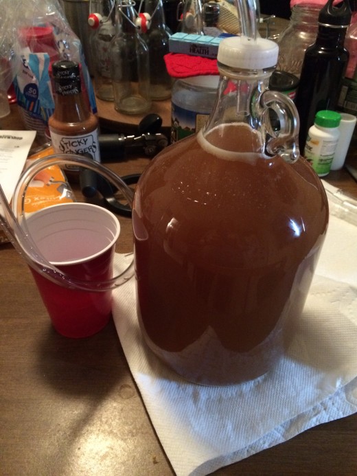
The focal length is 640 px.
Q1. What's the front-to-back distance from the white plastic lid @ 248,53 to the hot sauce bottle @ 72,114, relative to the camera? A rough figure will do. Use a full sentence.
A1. The difference in camera distance, the hot sauce bottle @ 72,114 minus the white plastic lid @ 248,53, is 31 centimetres.

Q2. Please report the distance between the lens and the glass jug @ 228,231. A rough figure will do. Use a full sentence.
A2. The glass jug @ 228,231 has a depth from the camera of 53 centimetres.

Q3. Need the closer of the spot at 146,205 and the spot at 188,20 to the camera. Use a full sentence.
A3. Comparing how far the spot at 146,205 and the spot at 188,20 are from the camera, the nearer is the spot at 146,205.

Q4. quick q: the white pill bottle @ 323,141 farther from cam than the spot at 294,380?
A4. Yes.

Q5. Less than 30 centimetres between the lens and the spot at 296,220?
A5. No.

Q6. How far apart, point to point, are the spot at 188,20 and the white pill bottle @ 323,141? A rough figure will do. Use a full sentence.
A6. A string stretched from the spot at 188,20 to the white pill bottle @ 323,141 would measure 27 centimetres.

